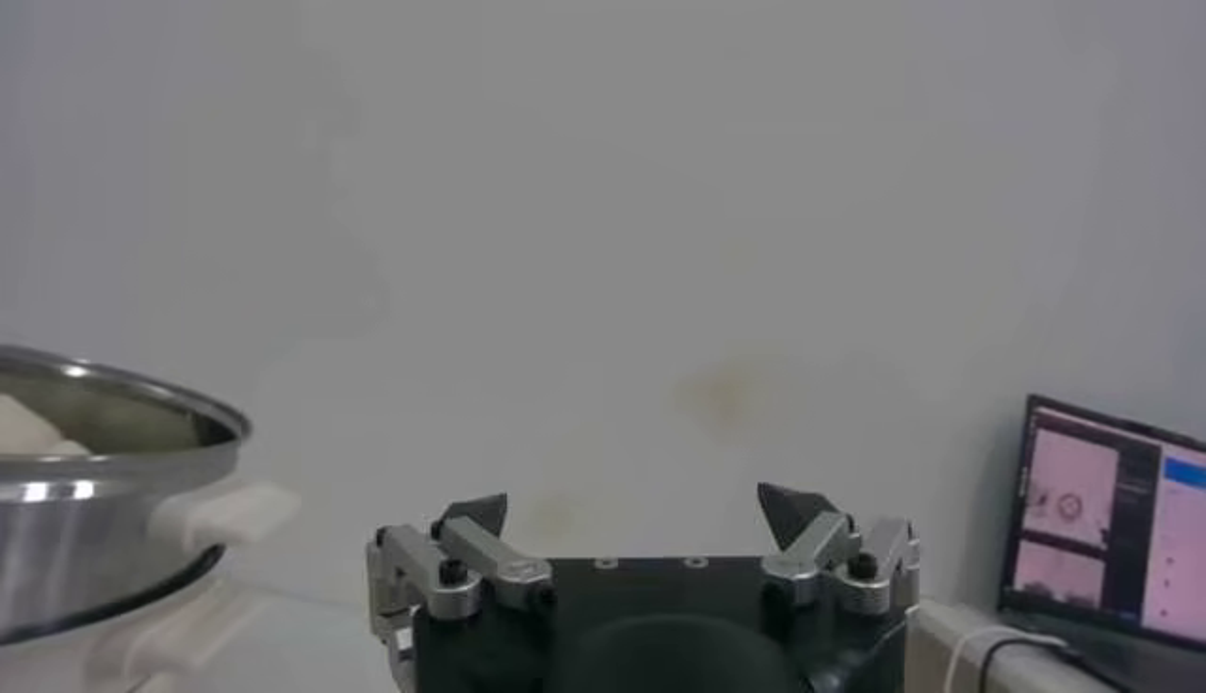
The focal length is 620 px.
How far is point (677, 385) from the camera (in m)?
0.705
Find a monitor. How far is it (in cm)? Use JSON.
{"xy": [1110, 518], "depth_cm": 70.4}
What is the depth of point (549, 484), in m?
0.691
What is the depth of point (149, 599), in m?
0.288
